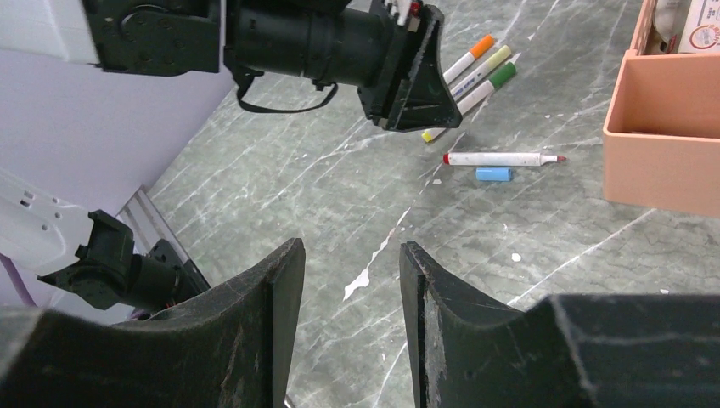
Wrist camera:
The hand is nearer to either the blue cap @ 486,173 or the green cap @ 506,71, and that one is the blue cap.
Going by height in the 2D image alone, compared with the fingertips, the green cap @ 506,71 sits higher.
